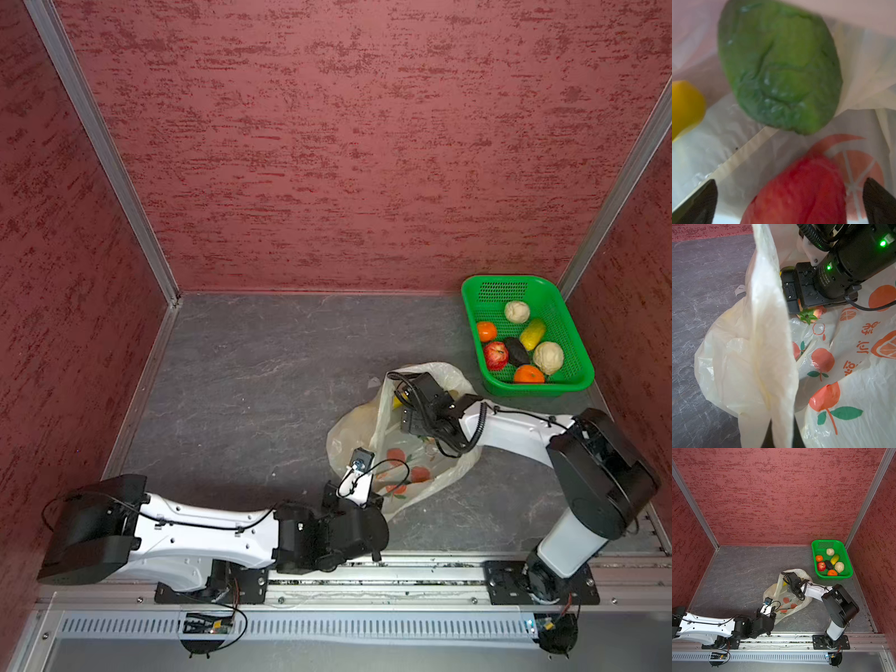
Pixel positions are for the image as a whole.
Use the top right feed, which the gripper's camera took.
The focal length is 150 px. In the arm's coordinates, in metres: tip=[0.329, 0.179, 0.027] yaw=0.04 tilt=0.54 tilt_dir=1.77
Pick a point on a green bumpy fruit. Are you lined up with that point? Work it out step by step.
Green bumpy fruit: at (780, 68)
Spot straight below the gripper: (786, 188)
Error right in the image ≈ 0.001 m
Error up in the image ≈ 0.060 m
Image right, in the arm's axes = (cos(yaw), sin(yaw)) = (cos(0.04), sin(0.04)) = (0.999, 0.040)
Image up, in the arm's axes = (-sin(yaw), cos(yaw)) = (-0.040, 0.999)
Move = error right × image right + error up × image up = 0.001 × (0.999, 0.040) + 0.060 × (-0.040, 0.999) = (-0.001, 0.060) m
Goal = tip + move = (0.329, 0.179) + (-0.001, 0.060) = (0.328, 0.239) m
Length of the move = √((-0.001)² + 0.060²) = 0.060 m
Lined up (within 0.02 m)? 0.060 ≥ 0.02, so no
